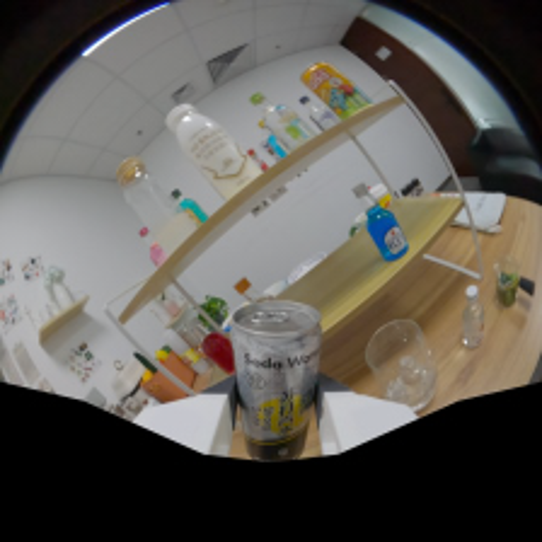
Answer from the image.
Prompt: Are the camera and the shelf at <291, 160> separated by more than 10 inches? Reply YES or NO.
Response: NO.

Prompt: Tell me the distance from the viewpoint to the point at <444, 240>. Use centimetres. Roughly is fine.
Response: I'd say 38 centimetres.

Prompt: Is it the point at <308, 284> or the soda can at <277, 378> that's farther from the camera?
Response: The point at <308, 284> sits farther back.

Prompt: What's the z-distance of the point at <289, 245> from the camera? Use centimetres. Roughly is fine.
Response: Approximately 204 centimetres.

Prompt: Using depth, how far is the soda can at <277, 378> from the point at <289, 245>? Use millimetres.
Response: Approximately 1977 millimetres.

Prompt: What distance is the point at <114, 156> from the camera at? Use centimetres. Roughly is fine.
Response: The camera is 140 centimetres from the point at <114, 156>.

